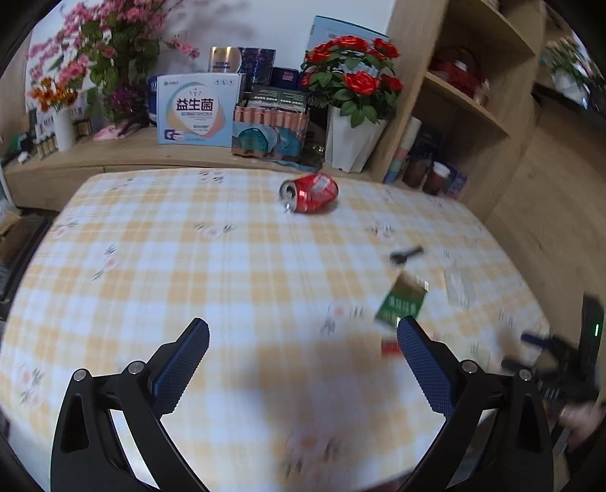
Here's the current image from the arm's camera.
The crushed red cola can has a width of 10.9 cm.
In camera coordinates, the blue-white box at column 196, row 105 has a depth of 53.6 cm.
A straight line from the blue-white box at column 196, row 105 to the crushed red cola can at column 308, row 193 would be 48.6 cm long.
